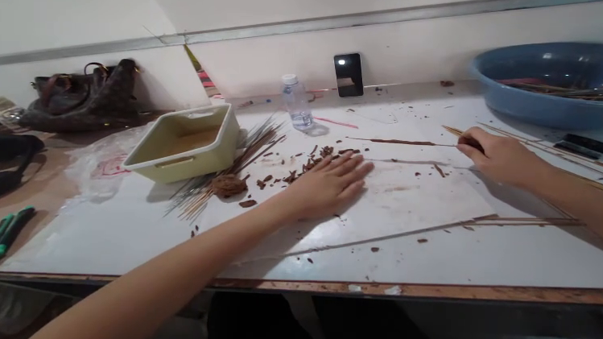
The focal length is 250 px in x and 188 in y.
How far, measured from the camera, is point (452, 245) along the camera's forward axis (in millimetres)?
355

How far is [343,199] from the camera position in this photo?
0.421 m

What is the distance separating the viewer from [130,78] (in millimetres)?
776

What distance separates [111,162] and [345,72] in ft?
2.293

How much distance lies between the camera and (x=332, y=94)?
0.769 meters

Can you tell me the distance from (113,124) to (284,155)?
2.087 ft

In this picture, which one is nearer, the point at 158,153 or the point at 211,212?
the point at 211,212

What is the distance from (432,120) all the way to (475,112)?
0.114m

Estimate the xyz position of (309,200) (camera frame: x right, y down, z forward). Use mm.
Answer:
(14, 59, 400)

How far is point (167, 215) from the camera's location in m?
0.515

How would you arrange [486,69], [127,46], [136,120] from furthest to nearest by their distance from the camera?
[136,120] > [127,46] > [486,69]

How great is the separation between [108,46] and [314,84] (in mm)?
625

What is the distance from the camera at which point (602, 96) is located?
443 mm

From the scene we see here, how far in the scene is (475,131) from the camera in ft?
1.228

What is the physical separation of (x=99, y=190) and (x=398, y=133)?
69.9cm

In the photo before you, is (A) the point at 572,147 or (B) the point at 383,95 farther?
(B) the point at 383,95

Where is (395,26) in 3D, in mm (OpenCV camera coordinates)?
(243, -491, 545)

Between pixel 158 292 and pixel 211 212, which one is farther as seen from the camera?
pixel 211 212

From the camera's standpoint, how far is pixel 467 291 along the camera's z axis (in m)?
0.323

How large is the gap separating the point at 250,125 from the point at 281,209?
43.5 cm

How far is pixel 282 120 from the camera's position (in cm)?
70.4

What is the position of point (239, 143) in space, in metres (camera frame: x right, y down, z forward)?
(-0.154, -0.091, 0.645)

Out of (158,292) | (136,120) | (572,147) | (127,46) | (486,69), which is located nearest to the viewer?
(158,292)
